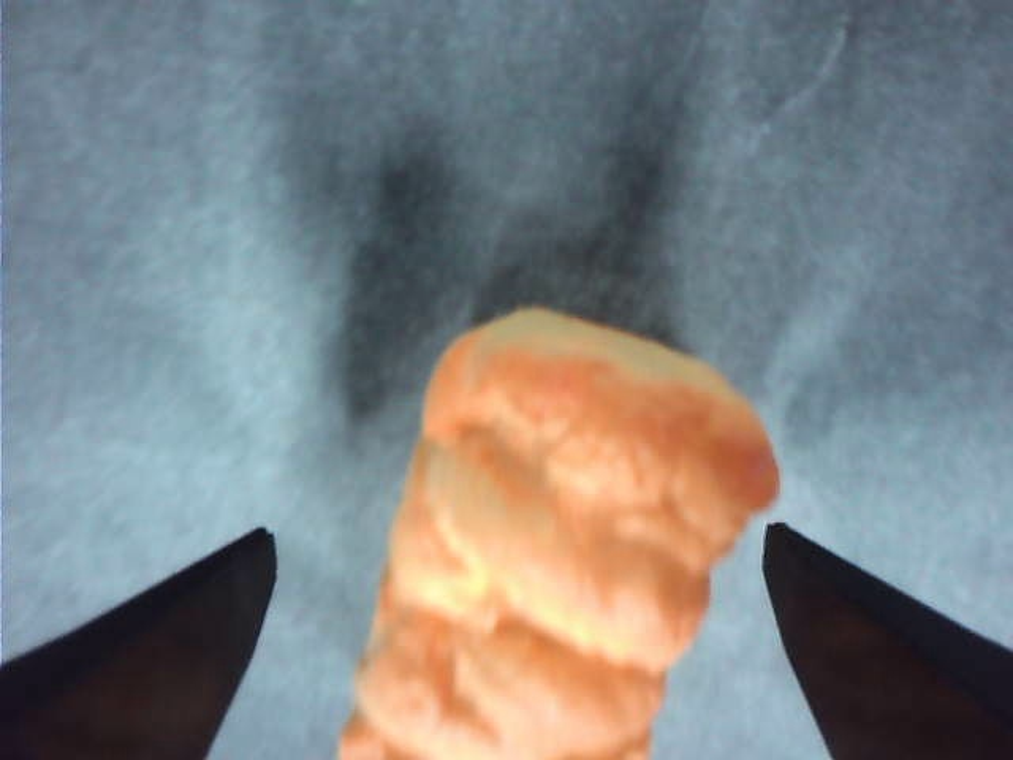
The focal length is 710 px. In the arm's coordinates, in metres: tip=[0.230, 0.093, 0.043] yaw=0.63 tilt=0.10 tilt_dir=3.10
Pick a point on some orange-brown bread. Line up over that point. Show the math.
Orange-brown bread: at (570, 524)
Where the gripper would land: (524, 549)
Error right in the picture ≈ 0.007 m
Error up in the picture ≈ 0.013 m
Picture right, in the arm's axes = (cos(yaw), sin(yaw)) = (cos(0.63), sin(0.63)) = (0.808, 0.589)
Picture up, in the arm's axes = (-sin(yaw), cos(yaw)) = (-0.589, 0.808)
Move = error right * picture right + error up * picture up = 0.007 * (0.808, 0.589) + 0.013 * (-0.589, 0.808) = (-0.002, 0.015) m
New position = tip + move = (0.230, 0.093) + (-0.002, 0.015) = (0.228, 0.108) m
Length of the move = sqrt((-0.002)^2 + 0.015^2) = 0.015 m
Lined up to begin with (within 0.02 m)? 0.015 < 0.02, so yes
